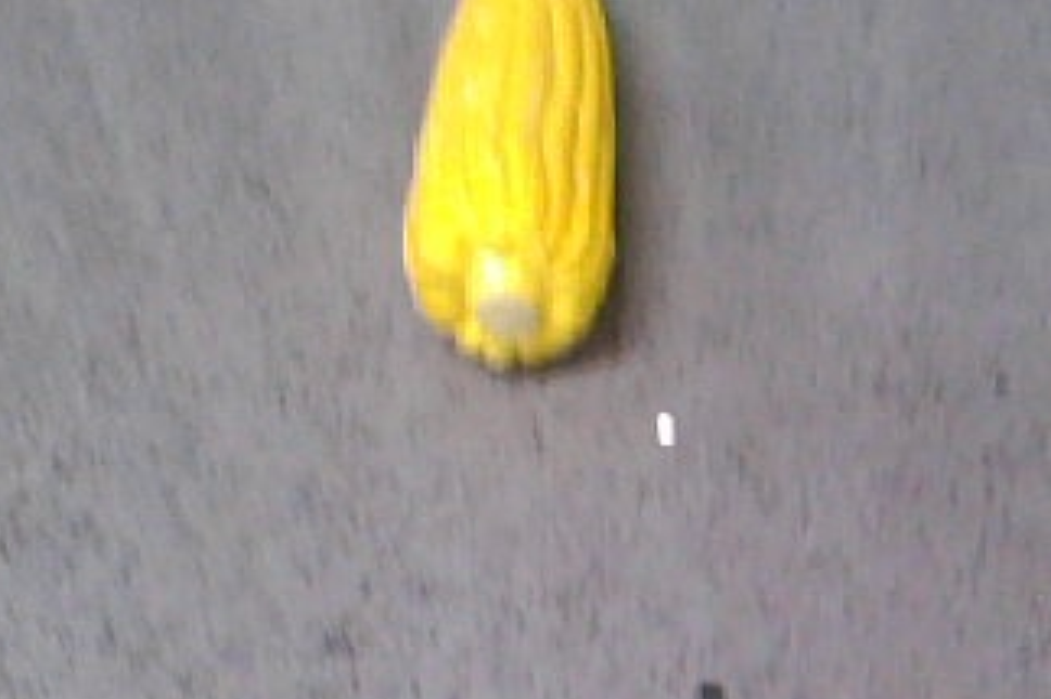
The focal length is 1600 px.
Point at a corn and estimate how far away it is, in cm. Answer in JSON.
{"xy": [509, 212], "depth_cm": 37.1}
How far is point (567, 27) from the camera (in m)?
0.43
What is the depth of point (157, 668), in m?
0.34
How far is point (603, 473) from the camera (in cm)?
37.4
